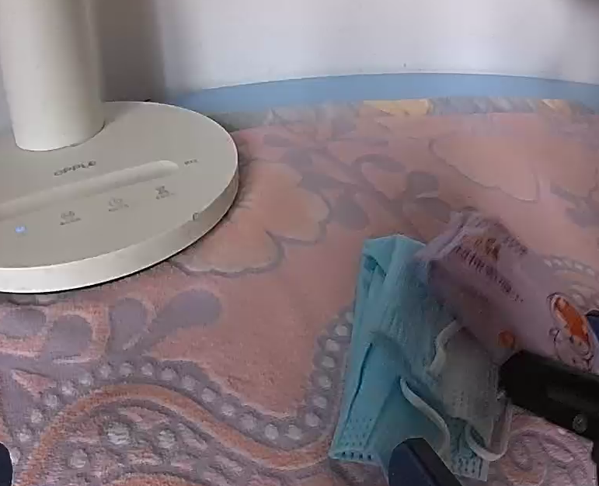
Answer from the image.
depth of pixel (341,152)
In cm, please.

25 centimetres

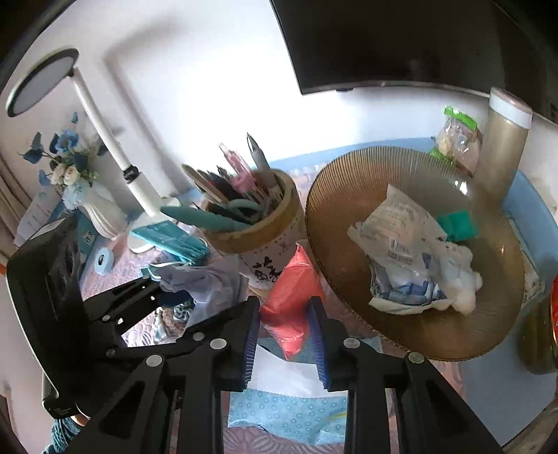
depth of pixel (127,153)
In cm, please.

38 centimetres

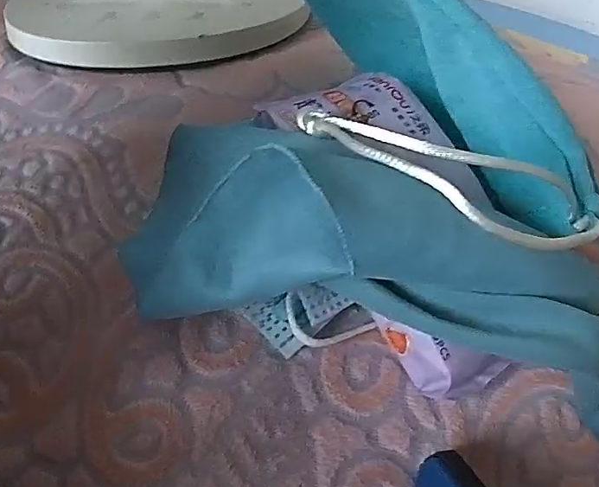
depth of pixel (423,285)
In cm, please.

11 centimetres

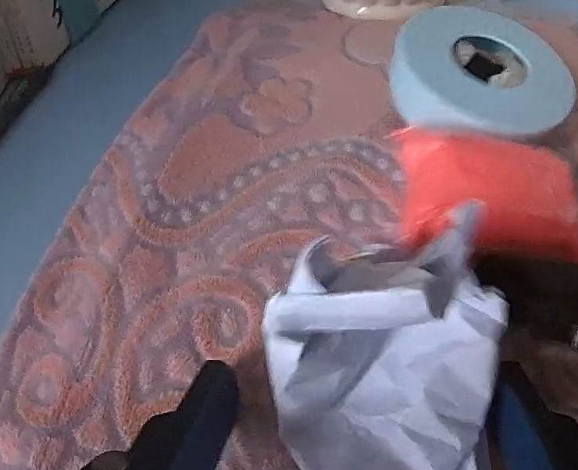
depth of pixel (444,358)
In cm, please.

10 centimetres

